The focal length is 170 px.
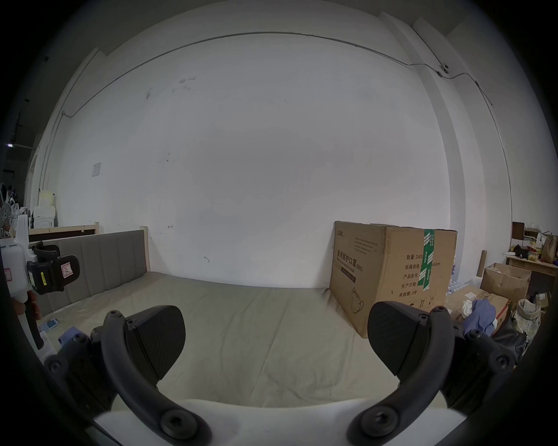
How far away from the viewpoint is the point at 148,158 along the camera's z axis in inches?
43.21

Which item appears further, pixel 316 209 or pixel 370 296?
pixel 316 209

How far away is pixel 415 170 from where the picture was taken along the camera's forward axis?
1.118 metres

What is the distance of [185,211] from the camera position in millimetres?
1123

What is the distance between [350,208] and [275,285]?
78.2 cm

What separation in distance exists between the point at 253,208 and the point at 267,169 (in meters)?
0.292

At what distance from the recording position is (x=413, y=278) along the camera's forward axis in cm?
52.5

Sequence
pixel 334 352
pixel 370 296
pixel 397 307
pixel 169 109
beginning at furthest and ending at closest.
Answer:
pixel 169 109 > pixel 370 296 > pixel 334 352 > pixel 397 307

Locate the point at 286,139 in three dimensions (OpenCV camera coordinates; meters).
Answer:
(0.054, -0.616, 1.109)

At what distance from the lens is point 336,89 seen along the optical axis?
1088 mm

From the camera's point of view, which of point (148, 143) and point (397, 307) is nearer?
point (397, 307)

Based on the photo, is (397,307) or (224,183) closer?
(397,307)

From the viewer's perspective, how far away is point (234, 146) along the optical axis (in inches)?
43.64

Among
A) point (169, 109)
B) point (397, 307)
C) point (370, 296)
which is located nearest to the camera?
point (397, 307)

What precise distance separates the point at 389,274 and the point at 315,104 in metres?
1.305

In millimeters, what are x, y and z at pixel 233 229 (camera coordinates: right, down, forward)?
(-319, 41, 1132)

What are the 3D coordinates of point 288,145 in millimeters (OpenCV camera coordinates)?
(68, -568, 1111)

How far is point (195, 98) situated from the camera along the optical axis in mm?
1081

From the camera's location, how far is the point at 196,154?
1.106 meters

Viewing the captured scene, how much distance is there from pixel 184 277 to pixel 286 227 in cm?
89.3

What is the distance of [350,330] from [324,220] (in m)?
0.730

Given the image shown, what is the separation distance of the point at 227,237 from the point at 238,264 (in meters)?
0.204

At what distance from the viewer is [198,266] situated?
44.85 inches
